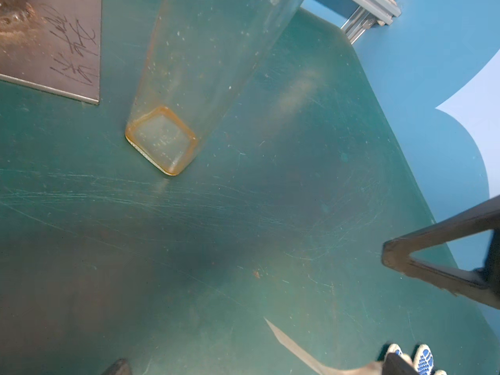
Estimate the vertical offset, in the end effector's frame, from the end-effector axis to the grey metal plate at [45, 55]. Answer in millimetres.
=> 96 millimetres up
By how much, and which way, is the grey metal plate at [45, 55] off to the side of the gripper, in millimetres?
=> 155 millimetres left
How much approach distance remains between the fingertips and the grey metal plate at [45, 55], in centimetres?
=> 15.9 centimetres
